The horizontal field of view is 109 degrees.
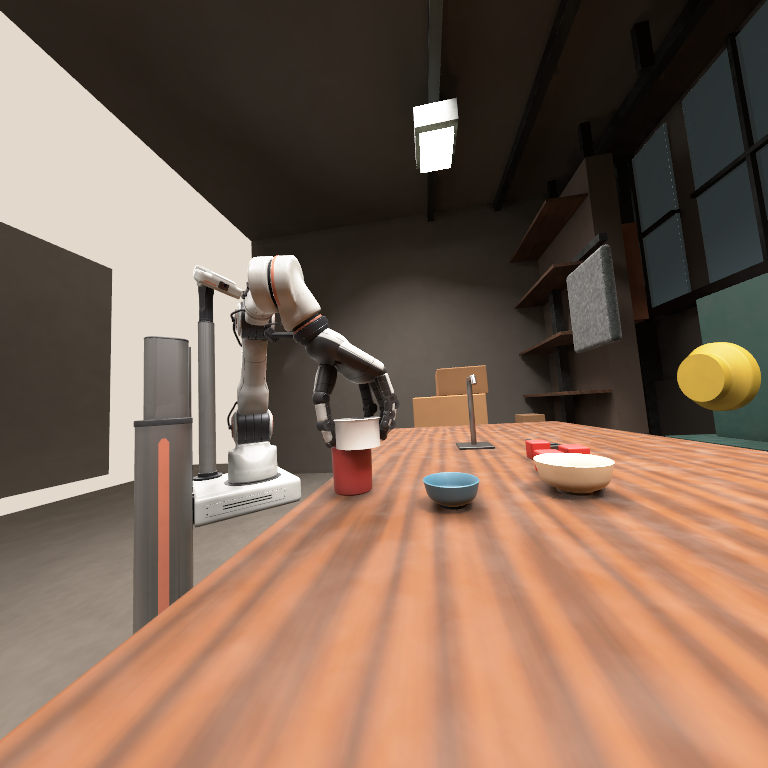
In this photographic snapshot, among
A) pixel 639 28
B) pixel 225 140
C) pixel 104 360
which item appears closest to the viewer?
pixel 639 28

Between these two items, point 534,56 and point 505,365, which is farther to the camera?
point 505,365

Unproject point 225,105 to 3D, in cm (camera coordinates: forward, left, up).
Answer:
(267.2, 154.1, 270.9)

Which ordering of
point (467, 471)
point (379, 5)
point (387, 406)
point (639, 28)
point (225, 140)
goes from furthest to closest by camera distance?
point (225, 140)
point (639, 28)
point (379, 5)
point (467, 471)
point (387, 406)

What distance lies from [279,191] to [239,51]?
1.499m

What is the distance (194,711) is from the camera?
14.7 cm

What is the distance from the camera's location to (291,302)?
1.397 ft

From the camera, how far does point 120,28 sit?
210.5cm

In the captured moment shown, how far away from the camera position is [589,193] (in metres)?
2.772

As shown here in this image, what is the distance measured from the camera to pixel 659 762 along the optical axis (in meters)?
0.116

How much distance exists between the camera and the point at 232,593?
9.54 inches

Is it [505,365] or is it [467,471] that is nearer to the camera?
[467,471]

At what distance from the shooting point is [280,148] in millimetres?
3142

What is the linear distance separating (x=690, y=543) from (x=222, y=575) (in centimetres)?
46.9

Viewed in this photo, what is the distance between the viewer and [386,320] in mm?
4343

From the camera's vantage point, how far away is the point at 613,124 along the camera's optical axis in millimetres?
2988

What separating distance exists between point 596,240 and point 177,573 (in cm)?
351.1

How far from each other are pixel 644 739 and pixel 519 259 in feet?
15.500

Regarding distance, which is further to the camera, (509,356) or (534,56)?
(509,356)

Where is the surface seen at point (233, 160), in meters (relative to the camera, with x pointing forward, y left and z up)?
(3.256, 1.784, 2.649)

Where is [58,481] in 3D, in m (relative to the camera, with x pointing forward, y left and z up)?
(4.569, 5.414, -1.622)

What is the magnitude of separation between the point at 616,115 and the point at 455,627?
15.633 feet

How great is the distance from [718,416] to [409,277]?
364.7cm
